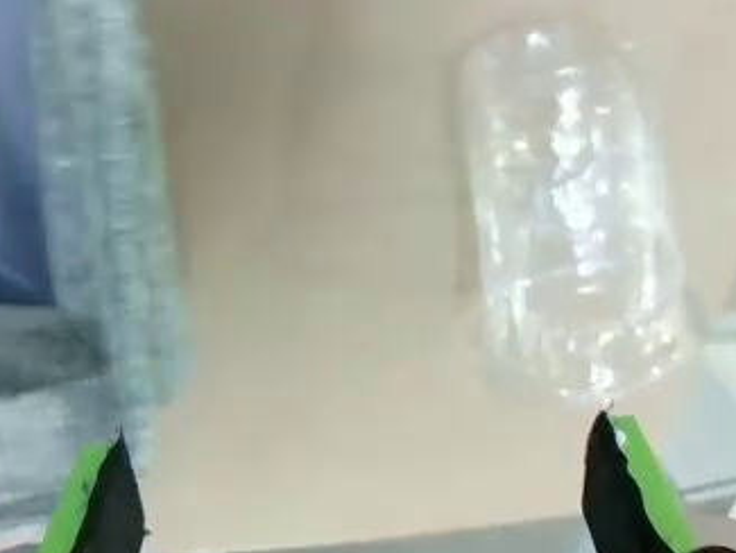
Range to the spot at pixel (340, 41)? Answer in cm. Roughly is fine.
Approximately 26 cm.
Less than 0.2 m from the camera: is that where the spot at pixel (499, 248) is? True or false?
False.
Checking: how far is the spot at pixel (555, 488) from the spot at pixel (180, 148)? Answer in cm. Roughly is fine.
Approximately 27 cm.
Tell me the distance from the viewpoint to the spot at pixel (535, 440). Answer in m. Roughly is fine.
Approximately 0.39 m.
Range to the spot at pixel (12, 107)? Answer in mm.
Approximately 241 mm.
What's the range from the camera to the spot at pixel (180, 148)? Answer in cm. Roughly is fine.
Approximately 27 cm.
